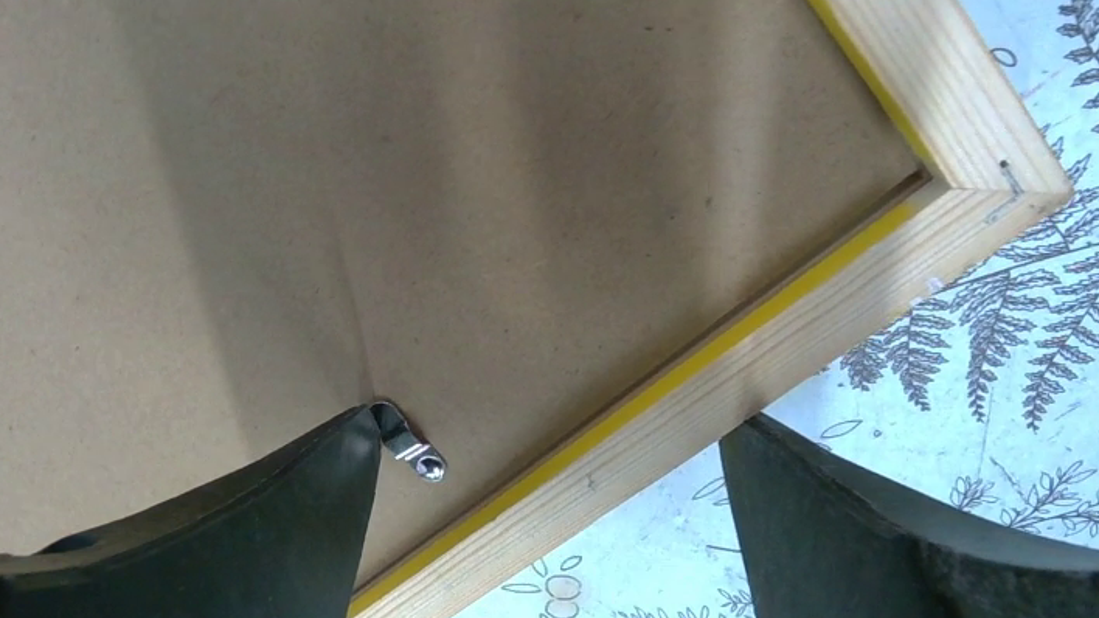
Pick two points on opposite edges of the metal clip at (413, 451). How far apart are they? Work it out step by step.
True span ≈ 2.4 cm
Endpoints: (371, 405), (439, 480)
Span in pixels = sqrt((439 - 371)^2 + (480 - 405)^2) = 101 px
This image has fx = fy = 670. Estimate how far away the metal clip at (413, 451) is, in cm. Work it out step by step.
Distance from the camera = focal length * true span / span in pixels = 670 * 2.4 / 101 = 15.9 cm
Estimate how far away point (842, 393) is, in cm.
15.0
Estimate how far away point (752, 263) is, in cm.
13.2
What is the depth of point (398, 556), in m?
0.17
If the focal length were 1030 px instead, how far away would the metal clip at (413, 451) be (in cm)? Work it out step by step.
Distance from the camera = focal length * true span / span in pixels = 1030 * 2.4 / 101 = 24.5 cm
